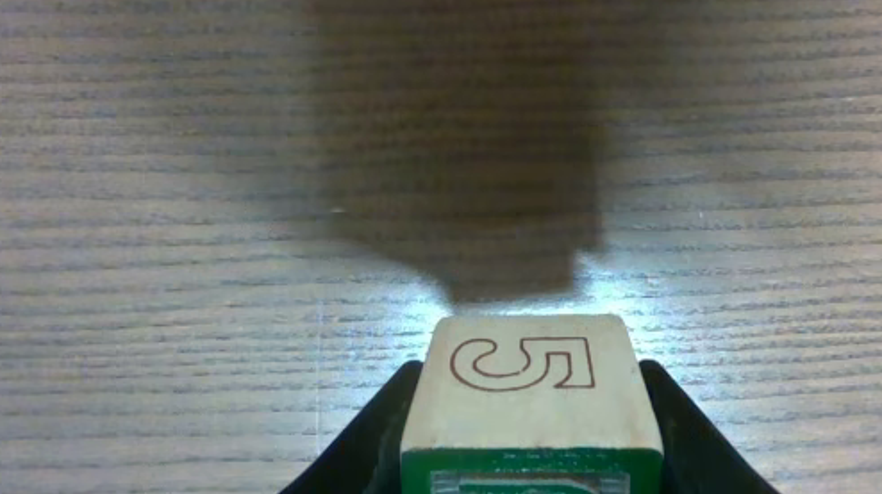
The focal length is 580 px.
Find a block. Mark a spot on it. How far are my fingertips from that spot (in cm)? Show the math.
Where the fingertips would meet: at (514, 396), depth ≈ 9.5 cm
Block: at (529, 439), depth ≈ 6.9 cm
Forward = object depth − fingertip depth = 6.9 − 9.5 = -2.6 cm
Right of the fingertips ≈ 0.2 cm
Down from the fingertips ≈ -0.4 cm
Total distance = √(forward² + right² + down²) = √((-2.6)² + 0.2² + (-0.4)²) = 2.6 cm
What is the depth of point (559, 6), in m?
0.103
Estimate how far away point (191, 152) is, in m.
0.107
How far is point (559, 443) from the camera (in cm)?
6.8
